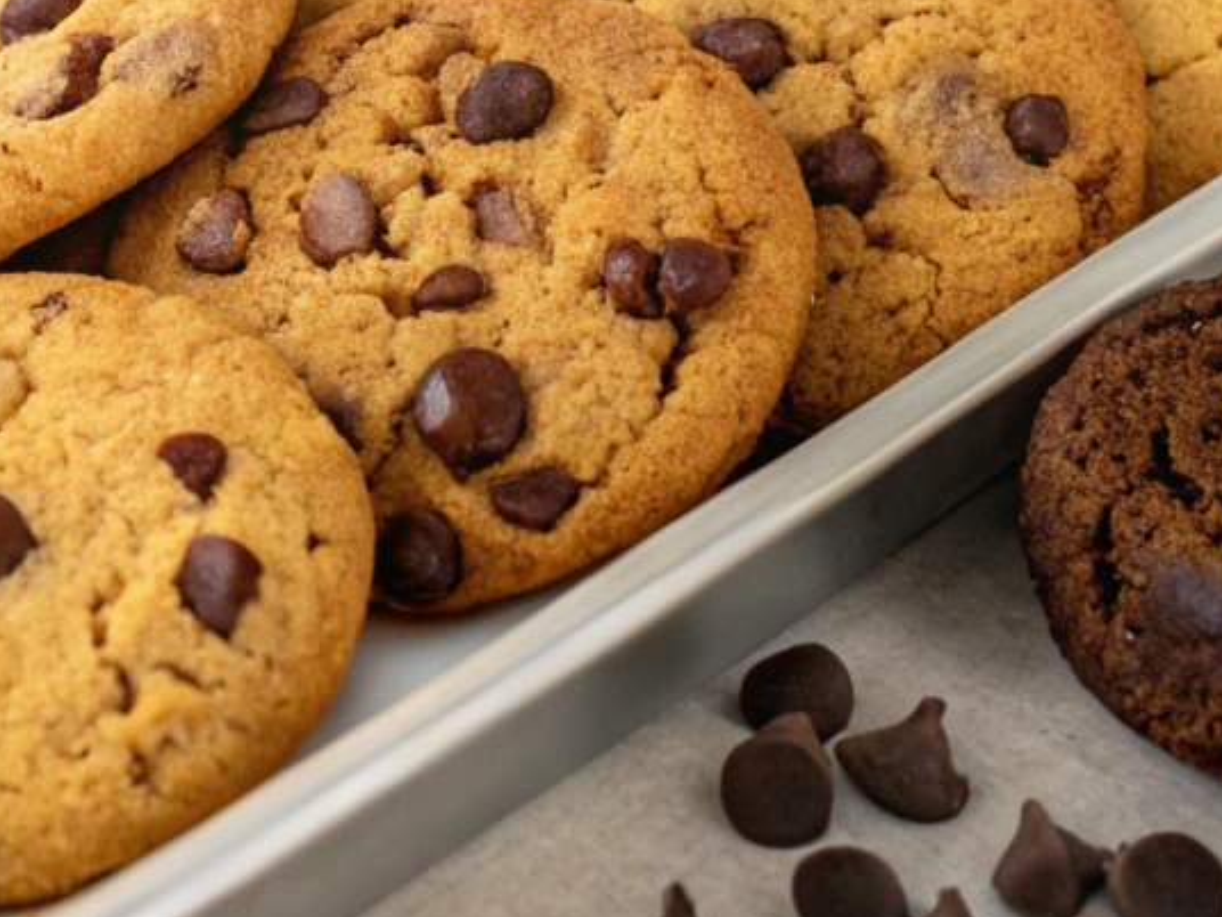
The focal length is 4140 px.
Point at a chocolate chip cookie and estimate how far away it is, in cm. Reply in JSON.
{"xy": [3, 587], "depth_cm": 40.7}
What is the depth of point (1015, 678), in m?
0.428
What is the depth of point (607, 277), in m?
0.430
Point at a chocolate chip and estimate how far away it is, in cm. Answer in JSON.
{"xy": [780, 785], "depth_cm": 41.0}
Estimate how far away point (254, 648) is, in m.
0.400
